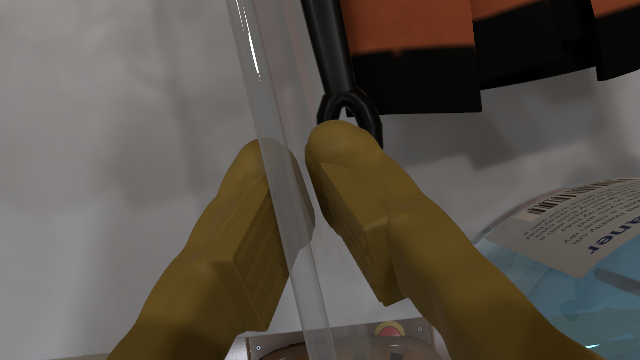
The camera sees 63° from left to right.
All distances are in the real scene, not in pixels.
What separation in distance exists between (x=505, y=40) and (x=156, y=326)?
0.441 ft

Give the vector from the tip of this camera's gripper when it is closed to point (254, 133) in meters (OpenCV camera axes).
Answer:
(-0.029, -0.021, 0.112)

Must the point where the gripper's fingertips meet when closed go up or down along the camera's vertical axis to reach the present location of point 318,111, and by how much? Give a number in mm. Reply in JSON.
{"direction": "up", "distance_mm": 20}

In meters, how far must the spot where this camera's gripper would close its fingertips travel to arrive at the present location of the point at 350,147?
0.022

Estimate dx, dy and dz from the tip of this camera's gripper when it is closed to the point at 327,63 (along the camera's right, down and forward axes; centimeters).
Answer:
(0.5, -3.5, 2.4)

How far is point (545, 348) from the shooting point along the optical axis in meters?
0.067

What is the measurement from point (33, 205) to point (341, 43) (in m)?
0.178

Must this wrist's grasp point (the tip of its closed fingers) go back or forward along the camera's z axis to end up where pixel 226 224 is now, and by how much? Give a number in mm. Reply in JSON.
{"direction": "back", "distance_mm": 28}

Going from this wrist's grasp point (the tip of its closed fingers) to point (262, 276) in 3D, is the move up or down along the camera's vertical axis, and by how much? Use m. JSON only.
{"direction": "down", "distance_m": 0.021}

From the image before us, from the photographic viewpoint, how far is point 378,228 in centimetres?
9.6

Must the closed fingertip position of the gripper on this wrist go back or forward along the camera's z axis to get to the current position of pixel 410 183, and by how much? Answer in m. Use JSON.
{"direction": "back", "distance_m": 0.031}

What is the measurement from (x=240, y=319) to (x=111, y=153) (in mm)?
170

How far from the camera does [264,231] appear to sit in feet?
0.360

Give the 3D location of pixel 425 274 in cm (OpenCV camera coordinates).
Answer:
(1.7, 1.6, 8.6)

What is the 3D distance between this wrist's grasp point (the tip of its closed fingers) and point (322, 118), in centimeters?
3.1

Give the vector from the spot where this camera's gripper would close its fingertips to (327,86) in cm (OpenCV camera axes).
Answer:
(0.5, -2.8, 2.5)

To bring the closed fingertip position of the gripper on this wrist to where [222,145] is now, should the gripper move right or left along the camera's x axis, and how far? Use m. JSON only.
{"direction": "left", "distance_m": 0.044}

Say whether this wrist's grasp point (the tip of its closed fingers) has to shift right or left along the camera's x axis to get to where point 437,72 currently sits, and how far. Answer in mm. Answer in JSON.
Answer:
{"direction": "right", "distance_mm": 38}

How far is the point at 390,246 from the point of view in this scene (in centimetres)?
9.7

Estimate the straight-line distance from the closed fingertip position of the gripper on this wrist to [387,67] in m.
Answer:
0.049
